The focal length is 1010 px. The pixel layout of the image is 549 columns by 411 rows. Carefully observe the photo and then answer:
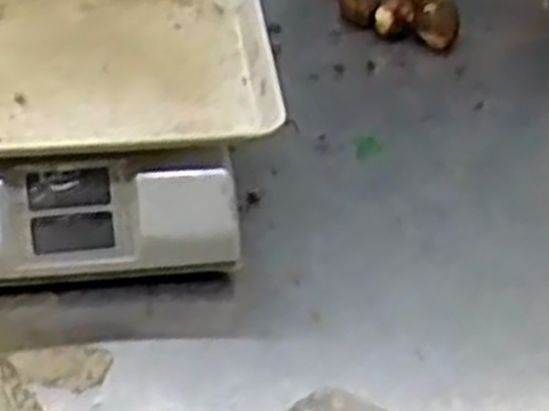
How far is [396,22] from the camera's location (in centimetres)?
102.5

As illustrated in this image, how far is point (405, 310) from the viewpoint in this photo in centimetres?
76.3

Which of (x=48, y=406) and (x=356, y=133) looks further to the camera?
(x=356, y=133)

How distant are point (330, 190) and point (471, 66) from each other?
0.903 feet

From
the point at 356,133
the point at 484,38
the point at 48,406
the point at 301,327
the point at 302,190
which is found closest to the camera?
the point at 48,406

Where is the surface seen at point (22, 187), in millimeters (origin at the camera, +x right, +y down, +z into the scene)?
(-173, -13, 704)

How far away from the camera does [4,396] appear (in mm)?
673

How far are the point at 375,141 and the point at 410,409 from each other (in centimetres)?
28.6

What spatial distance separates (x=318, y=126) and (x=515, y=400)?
12.20 inches

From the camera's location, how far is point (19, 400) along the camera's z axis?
67.2 centimetres

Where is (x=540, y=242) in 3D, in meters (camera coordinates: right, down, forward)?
(0.217, 0.030, 0.818)

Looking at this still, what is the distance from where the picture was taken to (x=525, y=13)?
1.058 meters

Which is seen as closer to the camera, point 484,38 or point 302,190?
point 302,190

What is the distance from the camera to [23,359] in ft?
2.281

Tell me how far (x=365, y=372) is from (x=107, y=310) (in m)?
0.191

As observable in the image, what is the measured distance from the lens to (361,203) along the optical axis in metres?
0.834

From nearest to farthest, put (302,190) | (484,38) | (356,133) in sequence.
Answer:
(302,190) < (356,133) < (484,38)

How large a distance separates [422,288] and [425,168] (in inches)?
6.30

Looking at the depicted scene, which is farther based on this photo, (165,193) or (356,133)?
(356,133)

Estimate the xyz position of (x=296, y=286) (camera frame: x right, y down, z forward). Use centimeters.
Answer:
(1.6, 6.1, 76.5)

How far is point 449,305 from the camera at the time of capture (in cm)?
76.6

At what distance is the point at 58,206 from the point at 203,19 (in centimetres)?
20.5

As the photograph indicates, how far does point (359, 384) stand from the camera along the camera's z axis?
725mm
